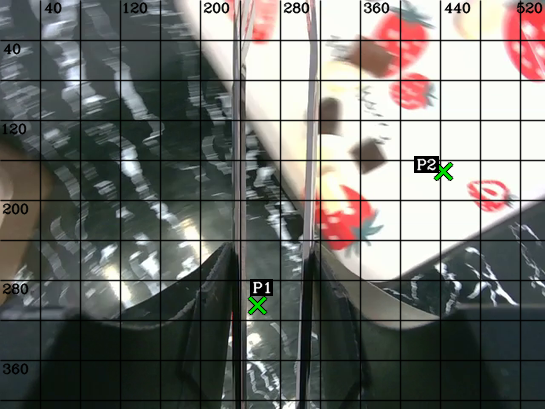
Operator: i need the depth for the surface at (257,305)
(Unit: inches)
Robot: approx. 14.0 inches
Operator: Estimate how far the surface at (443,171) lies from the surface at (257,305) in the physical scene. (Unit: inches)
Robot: approx. 9.0 inches
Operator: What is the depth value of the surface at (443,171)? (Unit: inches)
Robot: approx. 12.3 inches
